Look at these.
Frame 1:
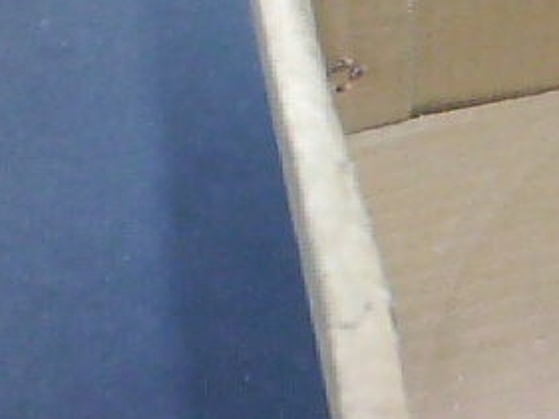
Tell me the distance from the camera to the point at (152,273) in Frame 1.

46.1cm

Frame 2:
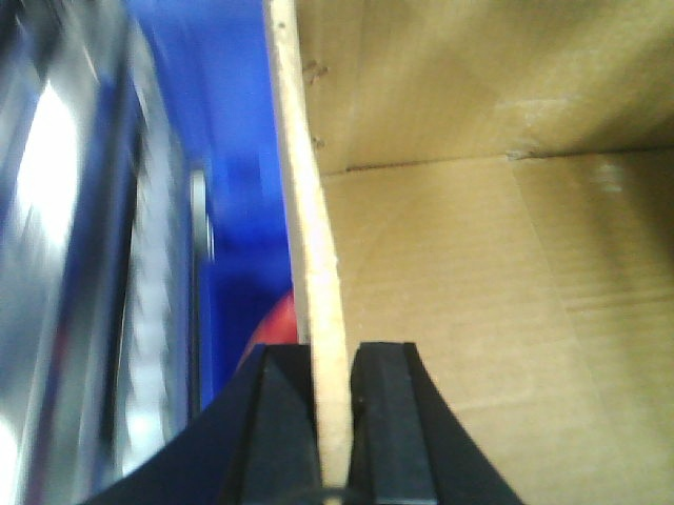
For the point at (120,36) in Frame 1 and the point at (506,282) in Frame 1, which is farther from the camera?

the point at (120,36) in Frame 1

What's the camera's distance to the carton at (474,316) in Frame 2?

30.3cm

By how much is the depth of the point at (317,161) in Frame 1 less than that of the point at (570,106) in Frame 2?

20.0cm

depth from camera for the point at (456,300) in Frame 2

30.7cm

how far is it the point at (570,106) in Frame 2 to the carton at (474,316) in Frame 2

13.9cm

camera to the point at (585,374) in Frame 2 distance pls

29.5cm

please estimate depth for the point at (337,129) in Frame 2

29.7cm

